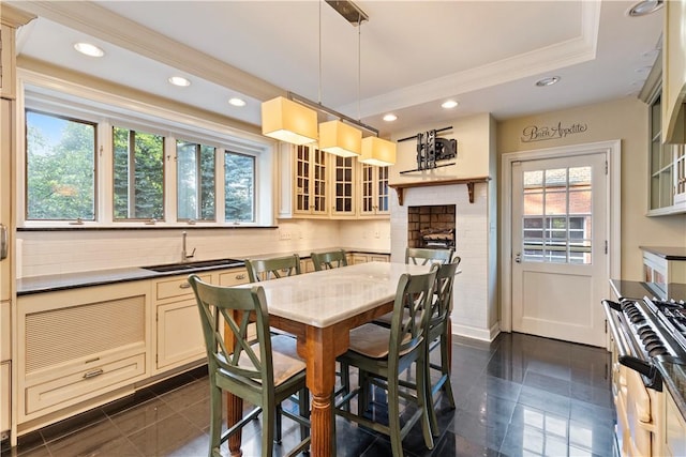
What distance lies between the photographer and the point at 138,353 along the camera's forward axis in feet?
7.79

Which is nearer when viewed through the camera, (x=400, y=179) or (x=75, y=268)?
(x=75, y=268)

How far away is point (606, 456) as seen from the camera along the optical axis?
5.71 ft

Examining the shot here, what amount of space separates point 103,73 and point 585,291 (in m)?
4.88

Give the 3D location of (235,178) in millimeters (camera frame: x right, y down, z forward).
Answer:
(-1346, -629, 4023)

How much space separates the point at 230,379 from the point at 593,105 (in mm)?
4019

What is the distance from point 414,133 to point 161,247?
3.09m

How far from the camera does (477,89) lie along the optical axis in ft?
9.57

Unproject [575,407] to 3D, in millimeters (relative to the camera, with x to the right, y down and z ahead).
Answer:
(1590, 1227, 2207)

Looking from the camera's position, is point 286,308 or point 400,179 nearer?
point 286,308

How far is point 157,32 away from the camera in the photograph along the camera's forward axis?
7.54 feet

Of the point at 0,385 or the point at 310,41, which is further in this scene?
the point at 310,41

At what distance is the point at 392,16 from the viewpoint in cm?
217

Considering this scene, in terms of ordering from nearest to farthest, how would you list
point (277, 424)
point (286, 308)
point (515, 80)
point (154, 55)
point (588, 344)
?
point (286, 308), point (277, 424), point (154, 55), point (515, 80), point (588, 344)

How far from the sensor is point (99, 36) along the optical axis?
2062mm

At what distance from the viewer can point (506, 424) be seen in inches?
80.0

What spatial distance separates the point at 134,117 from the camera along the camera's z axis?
2979 mm

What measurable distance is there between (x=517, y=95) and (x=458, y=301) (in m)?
2.21

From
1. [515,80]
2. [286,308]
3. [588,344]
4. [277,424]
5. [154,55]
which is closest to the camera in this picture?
[286,308]

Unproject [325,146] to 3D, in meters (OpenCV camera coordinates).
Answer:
(-0.12, -0.57, 2.23)

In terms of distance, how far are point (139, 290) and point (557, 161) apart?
13.6ft

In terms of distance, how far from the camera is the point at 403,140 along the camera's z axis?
403 cm

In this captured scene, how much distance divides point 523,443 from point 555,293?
2163 millimetres
